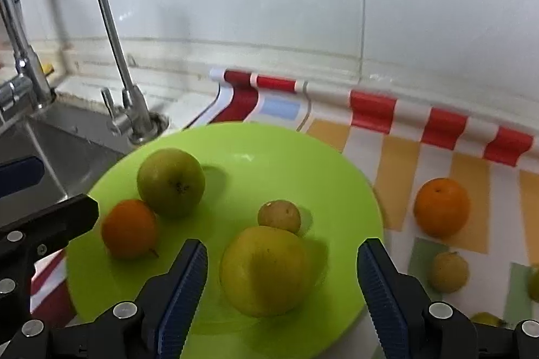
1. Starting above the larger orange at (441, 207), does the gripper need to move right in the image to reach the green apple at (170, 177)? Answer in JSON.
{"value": "no"}
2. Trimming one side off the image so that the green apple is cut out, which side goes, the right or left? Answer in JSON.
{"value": "left"}
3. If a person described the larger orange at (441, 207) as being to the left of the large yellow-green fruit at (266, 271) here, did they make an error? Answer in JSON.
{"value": "yes"}
